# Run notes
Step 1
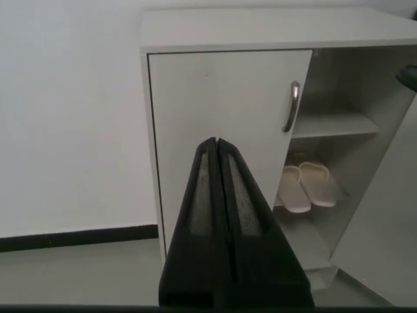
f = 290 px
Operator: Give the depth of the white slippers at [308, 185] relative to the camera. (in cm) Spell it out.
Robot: Seventy-six centimetres.
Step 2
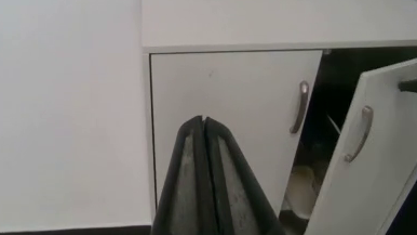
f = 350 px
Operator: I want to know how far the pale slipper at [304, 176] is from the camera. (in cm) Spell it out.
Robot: Eighty-five centimetres.
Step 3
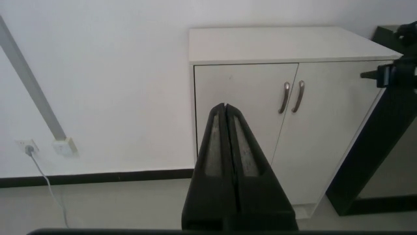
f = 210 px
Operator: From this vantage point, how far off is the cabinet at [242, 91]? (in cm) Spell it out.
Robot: Fifty centimetres.
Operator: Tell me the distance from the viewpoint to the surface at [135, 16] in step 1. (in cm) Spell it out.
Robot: Fifty-nine centimetres.
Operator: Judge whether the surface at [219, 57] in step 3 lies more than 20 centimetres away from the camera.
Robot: Yes.
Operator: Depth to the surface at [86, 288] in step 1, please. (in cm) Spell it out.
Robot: Eighty-seven centimetres.
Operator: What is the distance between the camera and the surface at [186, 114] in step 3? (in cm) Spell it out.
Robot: Eighty-seven centimetres.
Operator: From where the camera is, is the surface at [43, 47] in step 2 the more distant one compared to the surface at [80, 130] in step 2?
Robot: No.
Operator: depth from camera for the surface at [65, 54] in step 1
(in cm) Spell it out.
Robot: Sixty-one centimetres.
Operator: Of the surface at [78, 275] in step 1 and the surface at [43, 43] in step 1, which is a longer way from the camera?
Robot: The surface at [78, 275] in step 1.
